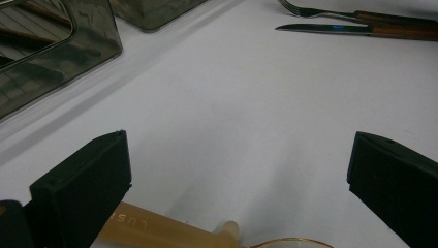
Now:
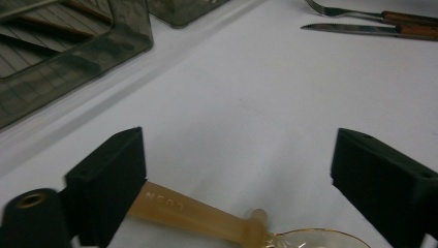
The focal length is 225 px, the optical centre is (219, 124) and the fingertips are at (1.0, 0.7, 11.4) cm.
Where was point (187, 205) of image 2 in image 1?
[152, 222]
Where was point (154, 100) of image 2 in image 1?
[123, 109]
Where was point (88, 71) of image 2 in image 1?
[49, 81]
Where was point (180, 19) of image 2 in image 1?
[151, 22]
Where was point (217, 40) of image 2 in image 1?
[190, 44]
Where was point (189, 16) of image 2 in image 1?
[161, 19]
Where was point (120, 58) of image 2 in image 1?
[85, 65]
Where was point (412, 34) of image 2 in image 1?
[384, 33]
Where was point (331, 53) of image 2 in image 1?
[306, 53]
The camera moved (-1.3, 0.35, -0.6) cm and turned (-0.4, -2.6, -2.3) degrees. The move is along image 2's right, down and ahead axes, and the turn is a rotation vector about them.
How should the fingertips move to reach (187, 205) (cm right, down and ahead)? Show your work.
In image 1: (152, 222)
Lens distortion: small
Without the rotation = (152, 222) rotated by (0.4, 2.6, 2.3) degrees = (159, 216)
Parallax in x = 159 − 187 = -28 px
Pixels from centre = 159 − 219 = -60 px
Depth = (focal length × move right − pixels from centre × move ahead) / parallax = (225 × (-1.3) − (-60) × (-0.6)) / (-28) = (-292.5 − 36) / (-28) = -328.5 / (-28) = 11.7 cm
Right of the camera = (x − centre x) × depth / focal length = (187 − 219) × 11.7 / 225 = -1.7 cm
Down from the camera = (y − centre y) × depth / focal length = (205 − 124) × 11.7 / 225 = 4.2 cm
Offset = (right, down, depth) − fingertips = (-1.7, 4.2, 11.7) − (1.0, 0.7, 11.4) = (-2.7, 3.5, 0.3) cm
Between the fingers? no
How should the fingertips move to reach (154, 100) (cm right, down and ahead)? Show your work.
In image 1: (123, 109)
Lens distortion: small
Without the rotation = (123, 109) rotated by (0.4, 2.6, 2.3) degrees = (135, 104)
Parallax in x = 135 − 154 = -19 px
Pixels from centre = 135 − 219 = -84 px
Depth = (focal length × move right − pixels from centre × move ahead) / parallax = (225 × (-1.3) − (-84) × (-0.6)) / (-19) = (-292.5 − 50.4) / (-19) = -342.9 / (-19) = 18.0 cm
Right of the camera = (x − centre x) × depth / focal length = (154 − 219) × 18.0 / 225 = -5.2 cm
Down from the camera = (y − centre y) × depth / focal length = (100 − 124) × 18.0 / 225 = -1.9 cm
Offset = (right, down, depth) − fingertips = (-5.2, -1.9, 18.0) − (1.0, 0.7, 11.4) = (-6.2, -2.6, 6.6) cm
Between the fingers? no
